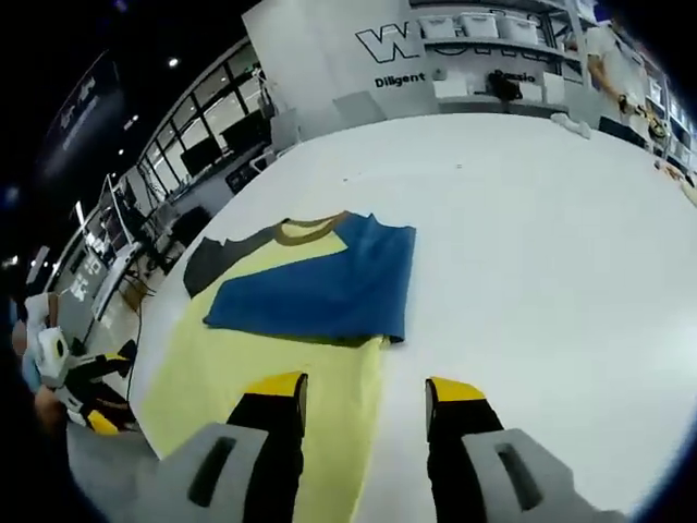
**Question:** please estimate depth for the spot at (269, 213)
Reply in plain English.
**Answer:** Close to 462 millimeters.

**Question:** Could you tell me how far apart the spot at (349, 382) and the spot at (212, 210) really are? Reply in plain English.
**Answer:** My estimate is 2490 millimeters.

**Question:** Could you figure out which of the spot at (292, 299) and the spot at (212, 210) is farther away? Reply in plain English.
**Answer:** It would be the spot at (212, 210).

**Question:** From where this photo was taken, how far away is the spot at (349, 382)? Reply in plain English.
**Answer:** I'd estimate 174 millimeters.

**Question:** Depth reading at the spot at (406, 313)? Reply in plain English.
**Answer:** The camera is 204 millimeters from the spot at (406, 313).

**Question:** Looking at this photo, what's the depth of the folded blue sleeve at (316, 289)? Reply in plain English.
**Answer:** It's about 251 millimeters away.

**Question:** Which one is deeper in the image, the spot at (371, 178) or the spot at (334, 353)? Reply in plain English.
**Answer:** My answer is the spot at (371, 178).

